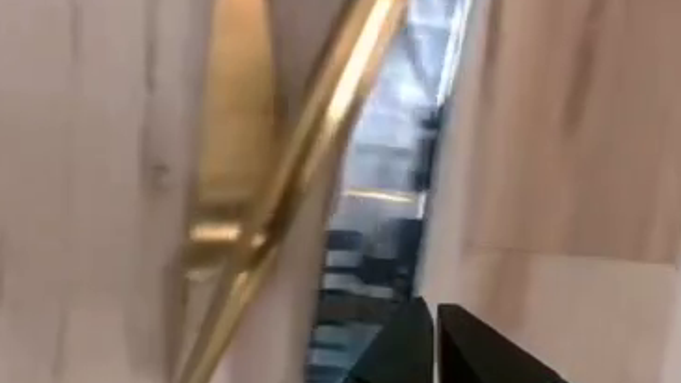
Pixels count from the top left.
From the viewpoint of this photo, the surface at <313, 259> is 12 cm away.
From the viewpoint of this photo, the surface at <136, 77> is 12 cm away.
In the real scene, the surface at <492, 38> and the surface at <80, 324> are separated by 10 cm, point to point.
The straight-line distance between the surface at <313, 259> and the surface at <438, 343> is 4 cm.
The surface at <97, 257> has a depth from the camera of 12 cm.
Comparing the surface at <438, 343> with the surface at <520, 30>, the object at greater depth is the surface at <520, 30>.
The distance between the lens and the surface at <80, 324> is 12 cm.
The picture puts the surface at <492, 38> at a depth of 11 cm.
